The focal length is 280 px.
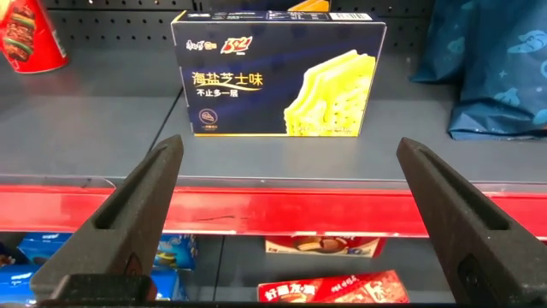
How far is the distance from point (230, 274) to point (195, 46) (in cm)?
52.5

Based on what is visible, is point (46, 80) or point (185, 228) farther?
point (46, 80)

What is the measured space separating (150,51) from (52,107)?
0.185m

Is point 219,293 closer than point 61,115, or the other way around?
point 61,115

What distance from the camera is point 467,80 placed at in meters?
0.294

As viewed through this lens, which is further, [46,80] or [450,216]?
[46,80]

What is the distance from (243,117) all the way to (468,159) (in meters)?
0.213

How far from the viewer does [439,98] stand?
34.0cm

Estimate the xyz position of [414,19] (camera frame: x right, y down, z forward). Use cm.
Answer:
(22.2, -21.0, 42.8)

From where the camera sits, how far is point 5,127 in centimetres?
28.6

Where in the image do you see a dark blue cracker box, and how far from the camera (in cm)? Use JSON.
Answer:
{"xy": [278, 77], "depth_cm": 23.9}

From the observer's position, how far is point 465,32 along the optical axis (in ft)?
1.070

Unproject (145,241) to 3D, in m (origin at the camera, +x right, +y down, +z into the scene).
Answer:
(-0.039, 0.027, 0.084)

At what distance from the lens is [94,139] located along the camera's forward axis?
10.83 inches

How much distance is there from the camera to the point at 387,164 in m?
0.248

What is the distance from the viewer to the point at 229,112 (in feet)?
0.857

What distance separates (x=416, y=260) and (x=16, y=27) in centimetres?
82.2

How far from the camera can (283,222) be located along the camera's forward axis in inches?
9.37
